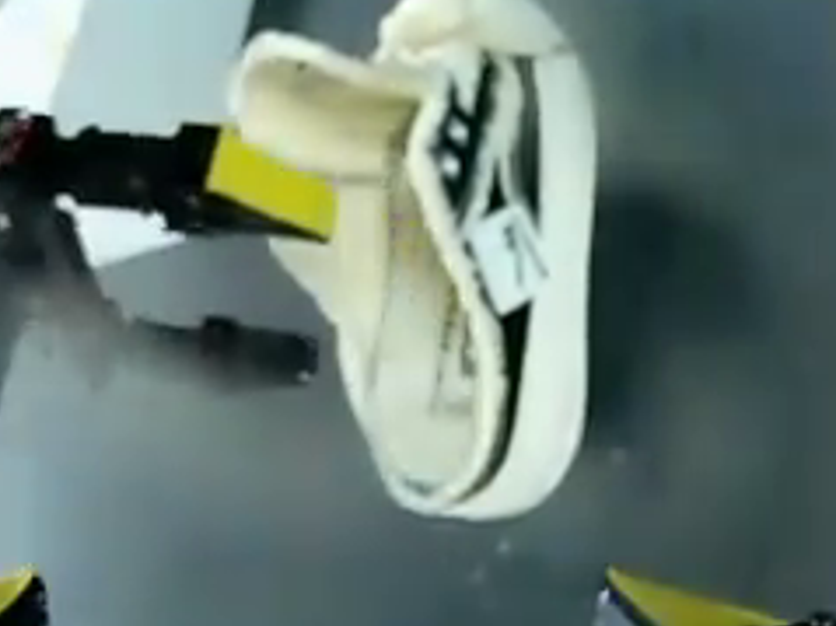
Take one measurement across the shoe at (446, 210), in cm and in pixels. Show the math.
True size ≈ 16.6 cm
Edge pixels: (359, 60), (579, 437)
Size in pixels = √((579 - 359)² + (437 - 60)²) = 436 px
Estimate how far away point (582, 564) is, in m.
0.27
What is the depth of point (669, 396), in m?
0.26
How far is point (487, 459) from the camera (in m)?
0.26
